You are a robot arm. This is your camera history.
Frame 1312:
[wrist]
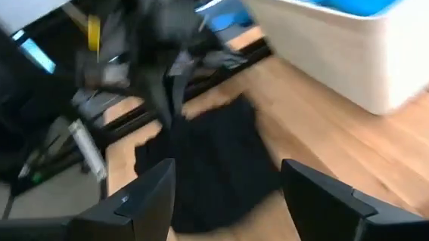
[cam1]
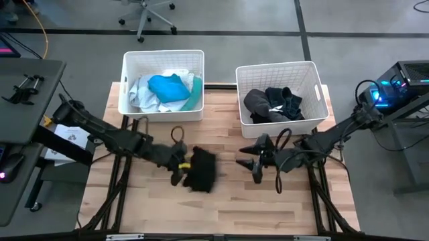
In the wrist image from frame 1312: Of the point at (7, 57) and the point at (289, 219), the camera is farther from the point at (7, 57).
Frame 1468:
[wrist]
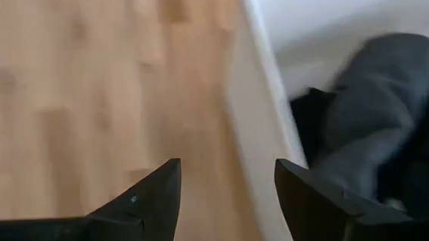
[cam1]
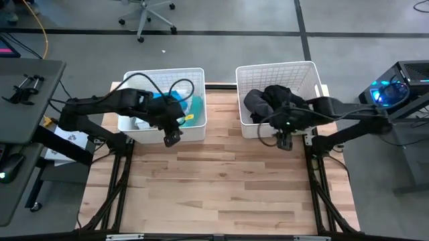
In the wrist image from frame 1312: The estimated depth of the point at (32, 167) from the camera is 0.710 m.
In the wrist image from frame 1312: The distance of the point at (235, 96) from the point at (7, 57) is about 0.486 m.
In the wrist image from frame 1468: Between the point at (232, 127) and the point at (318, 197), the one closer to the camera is the point at (318, 197).
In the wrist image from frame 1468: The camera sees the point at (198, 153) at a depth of 0.346 m.
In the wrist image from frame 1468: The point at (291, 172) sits 0.090 m from the camera.
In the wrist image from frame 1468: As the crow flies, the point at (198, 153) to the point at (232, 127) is 0.062 m.
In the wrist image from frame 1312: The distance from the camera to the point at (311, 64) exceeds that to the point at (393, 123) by 0.088 m.
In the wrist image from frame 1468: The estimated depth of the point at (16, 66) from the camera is 0.328 m.
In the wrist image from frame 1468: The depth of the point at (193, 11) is 0.364 m.
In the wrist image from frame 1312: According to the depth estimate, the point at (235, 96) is 0.624 m from the camera.
